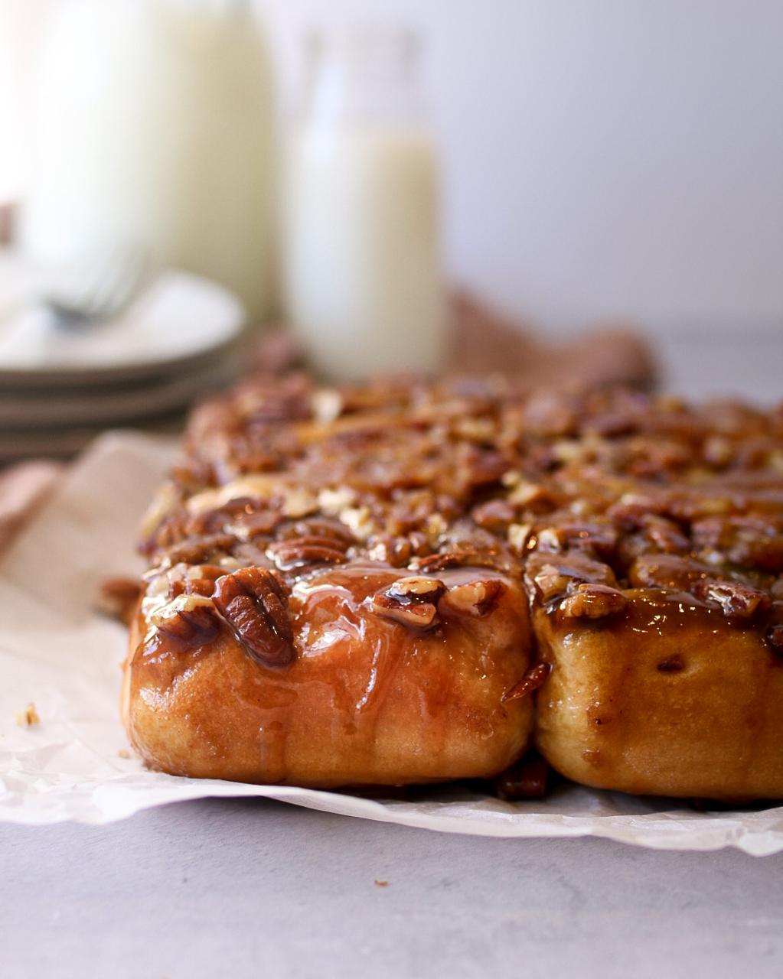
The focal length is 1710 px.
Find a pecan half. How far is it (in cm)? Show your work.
Position in the image: (258, 613)
Edges: (235, 570), (284, 665)
Apparent size = sqrt((284 - 235)^2 + (665 - 570)^2) = 107 px
Physical size ≈ 2.4 cm
Distance = focal length * physical size / apparent size = 1710 * 2.4 / 107 = 38.4 cm
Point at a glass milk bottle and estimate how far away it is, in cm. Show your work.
Position in the image: (363, 213)
Edges: (357, 30), (369, 371)
Apparent size = sqrt((369 - 357)^2 + (371 - 30)^2) = 341 px
Physical size ≈ 12.8 cm
Distance = focal length * physical size / apparent size = 1710 * 12.8 / 341 = 64.2 cm
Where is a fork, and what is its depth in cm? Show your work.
Position in the image: (98, 287)
Edges: (54, 315), (147, 257)
Apparent size = sqrt((147 - 54)^2 + (315 - 257)^2) = 110 px
Physical size ≈ 3.9 cm
Distance = focal length * physical size / apparent size = 1710 * 3.9 / 110 = 60.6 cm
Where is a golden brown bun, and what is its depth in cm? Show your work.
Position in the image: (342, 695)
Edges: (128, 716), (524, 671)
Apparent size = sqrt((524 - 128)^2 + (716 - 671)^2) = 399 px
Physical size ≈ 9.1 cm
Distance = focal length * physical size / apparent size = 1710 * 9.1 / 399 = 39.0 cm
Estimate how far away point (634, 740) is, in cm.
39.0
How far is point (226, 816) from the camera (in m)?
0.389
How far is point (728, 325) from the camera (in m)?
0.822
